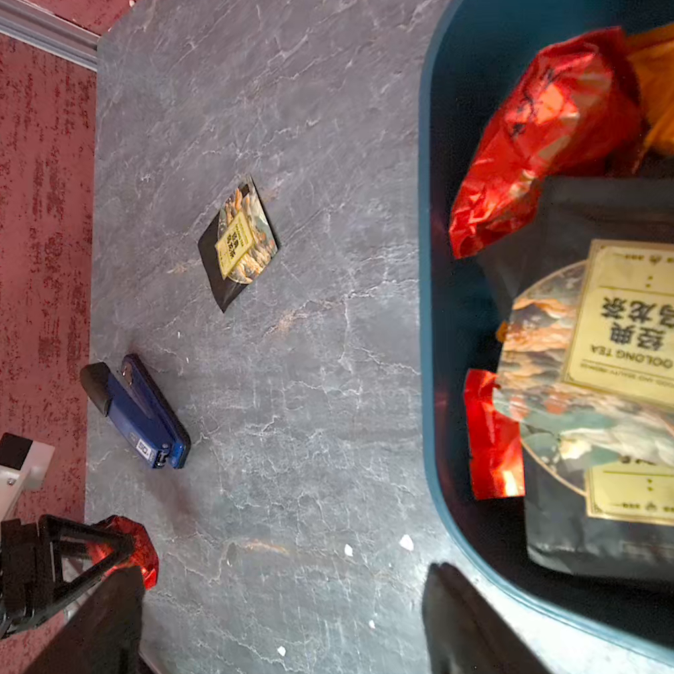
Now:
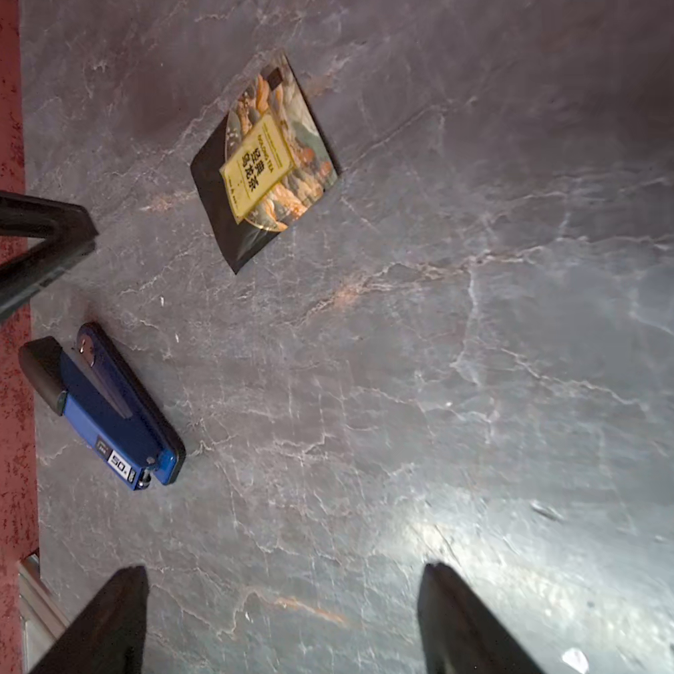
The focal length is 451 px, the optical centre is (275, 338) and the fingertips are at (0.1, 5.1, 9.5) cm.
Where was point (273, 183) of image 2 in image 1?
[243, 253]
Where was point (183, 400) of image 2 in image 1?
[190, 404]
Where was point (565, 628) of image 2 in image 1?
[400, 522]
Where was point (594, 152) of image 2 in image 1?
[396, 234]
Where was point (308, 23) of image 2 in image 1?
[263, 159]
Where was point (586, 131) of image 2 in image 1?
[392, 223]
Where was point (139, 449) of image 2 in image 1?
[159, 440]
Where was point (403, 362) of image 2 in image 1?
[315, 362]
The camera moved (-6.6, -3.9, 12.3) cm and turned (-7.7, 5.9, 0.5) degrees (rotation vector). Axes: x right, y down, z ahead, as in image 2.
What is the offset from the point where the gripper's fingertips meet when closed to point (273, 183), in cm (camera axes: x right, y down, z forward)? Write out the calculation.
Match in image 1: (243, 253)
Lens distortion: small
Corrected for the turn = (243, 253) rotated by (7.7, -5.9, -0.5) degrees = (193, 187)
Disparity in x = 193 - 273 = -80 px
Pixels from centre = 193 - 275 = -82 px
Depth = (focal length * move right - pixels from centre * move ahead) / disparity = (451 * (-6.6) - (-82) * 12.3) / (-80) = (-2976.6 - (-1008.6)) / (-80) = -1968 / (-80) = 24.6 cm
Right of the camera: about -0.1 cm
Down from the camera: about -7.9 cm
Offset = (right, down, depth) - fingertips = (-0.1, -7.9, 24.6) - (0.1, 5.1, 9.5) = (-0.2, -13.0, 15.1) cm
Between the fingers? no
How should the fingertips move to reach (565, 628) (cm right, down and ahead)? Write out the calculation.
Match in image 1: (400, 522)
Lens distortion: small
Corrected for the turn = (400, 522) rotated by (7.7, -5.9, -0.5) degrees = (348, 451)
Disparity in x = 348 - 565 = -217 px
Pixels from centre = 348 - 275 = 73 px
Depth = (focal length * move right - pixels from centre * move ahead) / disparity = (451 * (-6.6) - 73 * 12.3) / (-217) = (-2976.6 - 897.9) / (-217) = -3874.5 / (-217) = 17.9 cm
Right of the camera: about 11.6 cm
Down from the camera: about 10.8 cm
Offset = (right, down, depth) - fingertips = (11.6, 10.8, 17.9) - (0.1, 5.1, 9.5) = (11.5, 5.7, 8.4) cm
Between the fingers? no
